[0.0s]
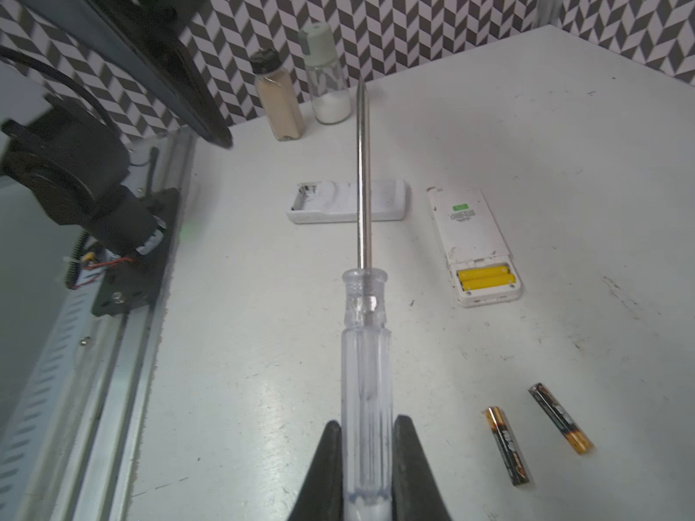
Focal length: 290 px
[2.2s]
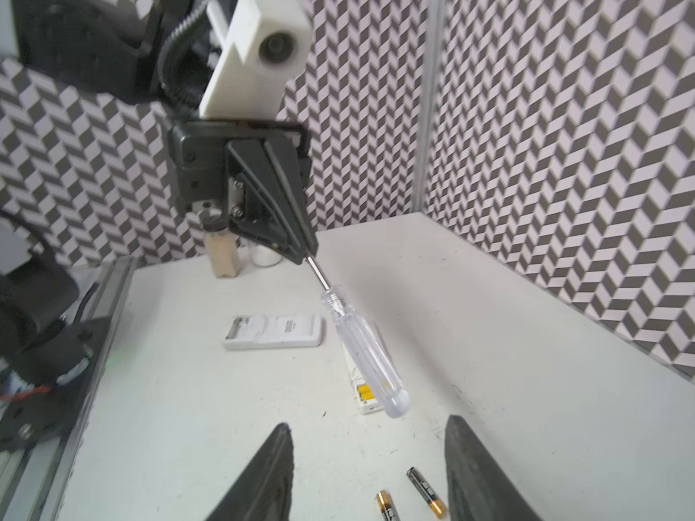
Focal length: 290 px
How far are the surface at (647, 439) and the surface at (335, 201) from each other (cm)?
69.3 centimetres
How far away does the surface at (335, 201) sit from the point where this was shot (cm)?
79.1 centimetres
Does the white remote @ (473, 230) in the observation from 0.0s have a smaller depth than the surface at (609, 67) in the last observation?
yes
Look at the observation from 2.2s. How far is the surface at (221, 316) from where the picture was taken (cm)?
48.9 centimetres
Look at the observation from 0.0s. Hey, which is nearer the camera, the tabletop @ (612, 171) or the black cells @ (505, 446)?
the black cells
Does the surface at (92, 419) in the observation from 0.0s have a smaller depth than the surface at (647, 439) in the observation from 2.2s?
yes
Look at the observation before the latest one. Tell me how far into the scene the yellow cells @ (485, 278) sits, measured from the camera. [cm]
25.5 centimetres
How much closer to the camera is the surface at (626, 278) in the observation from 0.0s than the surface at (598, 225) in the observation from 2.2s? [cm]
21.3 centimetres
